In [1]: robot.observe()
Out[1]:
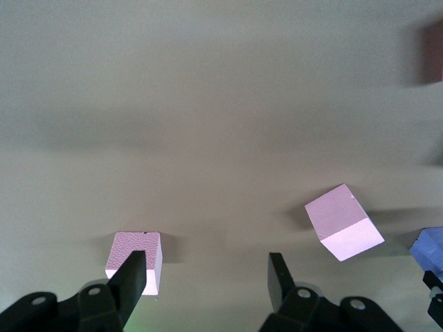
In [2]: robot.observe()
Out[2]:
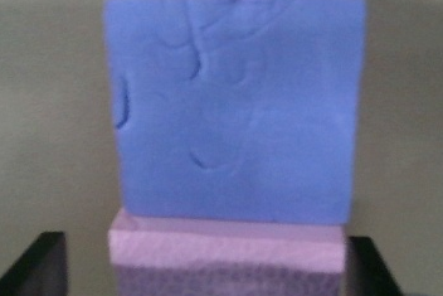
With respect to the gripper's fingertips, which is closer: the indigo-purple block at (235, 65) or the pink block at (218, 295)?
The pink block.
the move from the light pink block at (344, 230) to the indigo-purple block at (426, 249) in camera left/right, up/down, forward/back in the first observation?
175 millimetres to the right / 55 millimetres down / 105 millimetres forward.
